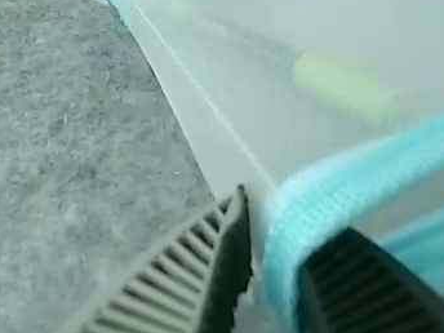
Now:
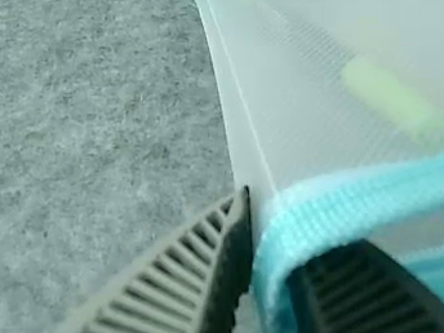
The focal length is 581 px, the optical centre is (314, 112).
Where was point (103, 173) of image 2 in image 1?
[29, 200]
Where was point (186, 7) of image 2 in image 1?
[107, 23]
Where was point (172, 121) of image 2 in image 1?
[98, 141]
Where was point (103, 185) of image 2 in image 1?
[29, 212]
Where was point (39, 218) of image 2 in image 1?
out of view
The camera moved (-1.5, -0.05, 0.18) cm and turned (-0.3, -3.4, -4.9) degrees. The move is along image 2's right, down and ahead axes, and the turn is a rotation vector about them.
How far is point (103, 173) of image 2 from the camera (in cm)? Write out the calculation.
Match in image 1: (29, 200)
Lens distortion: small
Corrected for the turn = (29, 200) rotated by (0.3, 3.4, 4.9) degrees = (65, 172)
Parallax in x = 65 - 103 = -38 px
Pixels from centre = 65 - 314 = -249 px
Depth = (focal length × move right - pixels from centre × move ahead) / parallax = (581 × (-1.5) - (-249) × 0.18) / (-38) = (-871.5 - (-44.82)) / (-38) = -826.68 / (-38) = 21.8 cm
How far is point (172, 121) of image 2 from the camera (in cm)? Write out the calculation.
Match in image 1: (98, 141)
Lens distortion: small
Corrected for the turn = (98, 141) rotated by (0.3, 3.4, 4.9) degrees = (135, 121)
Parallax in x = 135 - 172 = -37 px
Pixels from centre = 135 - 314 = -179 px
Depth = (focal length × move right - pixels from centre × move ahead) / parallax = (581 × (-1.5) - (-179) × 0.18) / (-37) = (-871.5 - (-32.22)) / (-37) = -839.28 / (-37) = 22.7 cm
